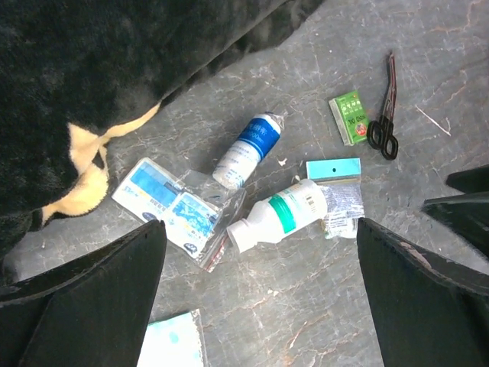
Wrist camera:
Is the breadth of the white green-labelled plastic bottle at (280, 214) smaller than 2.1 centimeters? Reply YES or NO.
NO

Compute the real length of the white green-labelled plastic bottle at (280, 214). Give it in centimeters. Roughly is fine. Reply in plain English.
The estimated length of the white green-labelled plastic bottle at (280, 214) is 10 centimeters.

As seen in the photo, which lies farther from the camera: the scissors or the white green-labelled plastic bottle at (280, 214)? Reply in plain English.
Of the scissors and the white green-labelled plastic bottle at (280, 214), the one with the larger depth is the scissors.

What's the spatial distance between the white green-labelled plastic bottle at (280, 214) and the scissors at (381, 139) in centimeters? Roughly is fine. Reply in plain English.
The white green-labelled plastic bottle at (280, 214) and the scissors at (381, 139) sit about 17 centimeters from each other.

